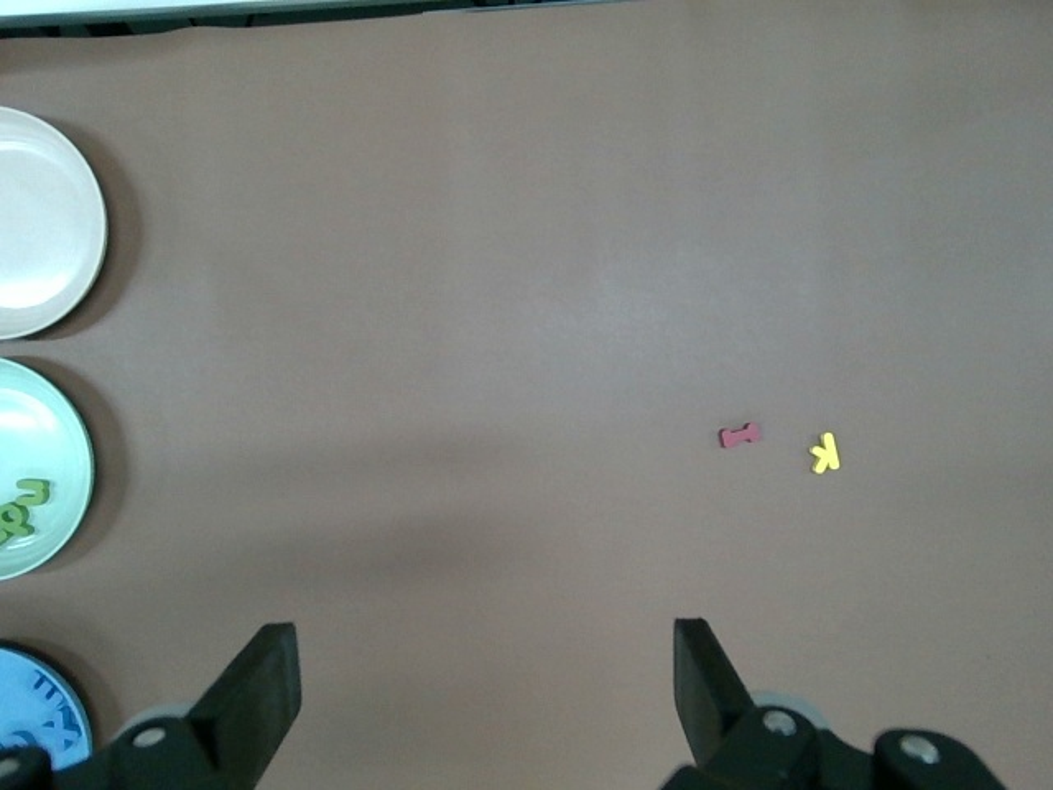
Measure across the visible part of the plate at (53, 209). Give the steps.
Actual size ≈ 17.0 cm
Edge pixels: (53, 127), (53, 323)
Size in the image = 323 − 127 = 196 px
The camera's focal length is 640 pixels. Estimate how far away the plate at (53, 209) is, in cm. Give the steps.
Distance = focal length × actual size / size in the image = 640 × 17.0 / 196 = 55.5 cm
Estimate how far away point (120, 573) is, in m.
0.58
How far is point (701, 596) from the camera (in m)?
0.57
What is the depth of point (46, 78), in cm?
56.1
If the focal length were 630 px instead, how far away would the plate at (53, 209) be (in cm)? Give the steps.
Distance = focal length × actual size / size in the image = 630 × 17.0 / 196 = 54.6 cm
